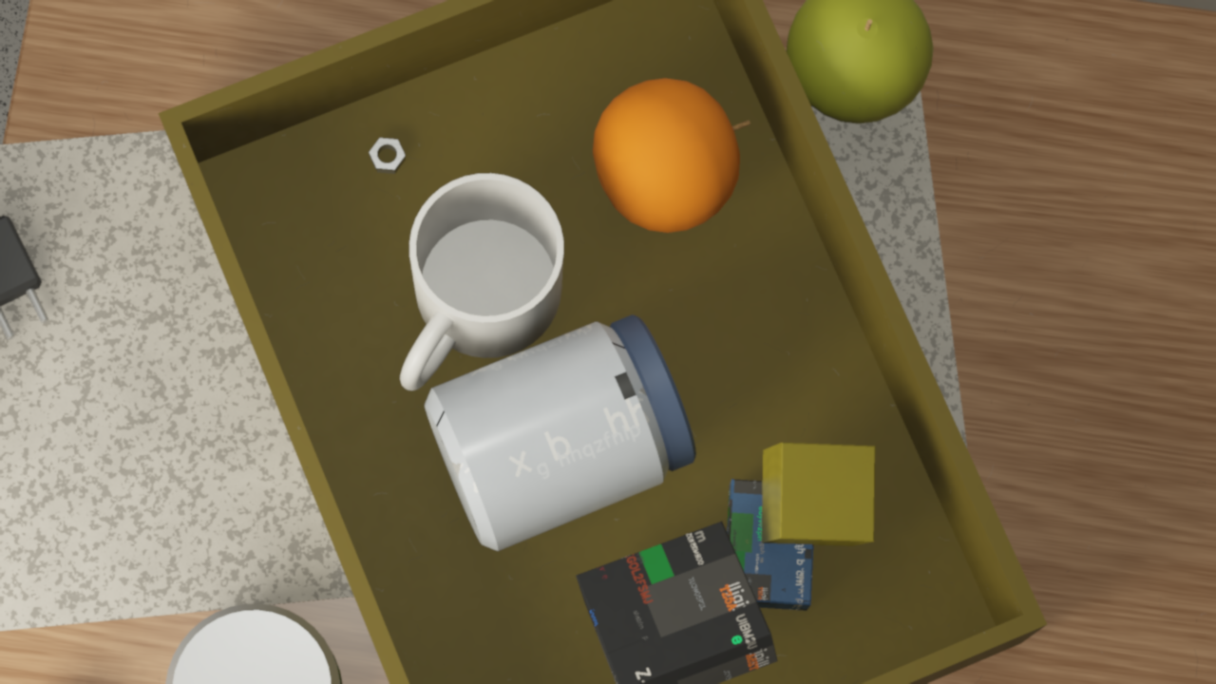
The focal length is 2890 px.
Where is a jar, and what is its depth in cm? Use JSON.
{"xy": [560, 430], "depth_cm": 138.1}
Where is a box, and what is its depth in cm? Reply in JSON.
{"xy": [678, 613], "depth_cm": 138.6}
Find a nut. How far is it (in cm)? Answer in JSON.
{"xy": [387, 145], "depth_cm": 149.4}
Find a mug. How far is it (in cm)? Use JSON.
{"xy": [483, 272], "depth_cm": 148.2}
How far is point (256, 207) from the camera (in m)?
1.490
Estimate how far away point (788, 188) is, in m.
1.500
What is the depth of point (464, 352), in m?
1.474
